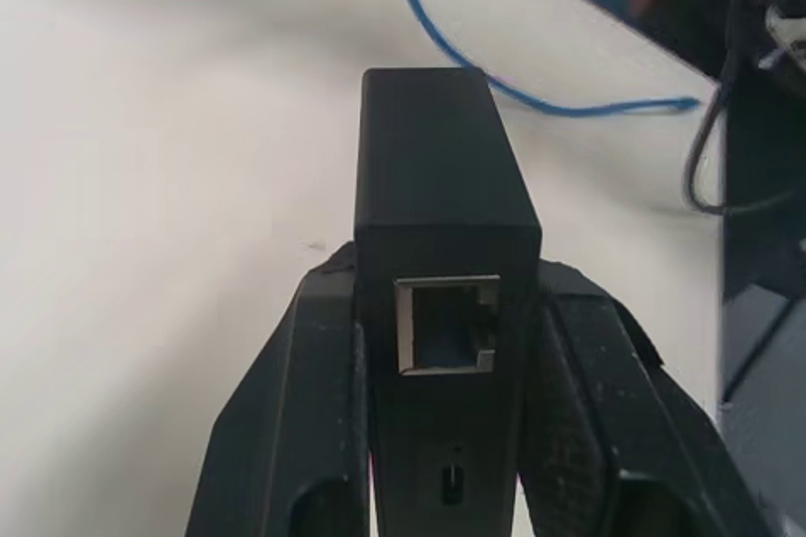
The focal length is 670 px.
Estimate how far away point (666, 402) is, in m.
0.063
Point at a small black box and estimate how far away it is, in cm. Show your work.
Position in the image: (445, 220)
Edges: (359, 309), (533, 309)
Span in pixels = 533 − 359 = 174 px
Physical span ≈ 1.9 cm
Distance from the camera = focal length × physical span ÷ span in pixels = 670 × 1.9 ÷ 174 = 7.3 cm
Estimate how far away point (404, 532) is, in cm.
8.7
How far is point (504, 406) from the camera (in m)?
0.077
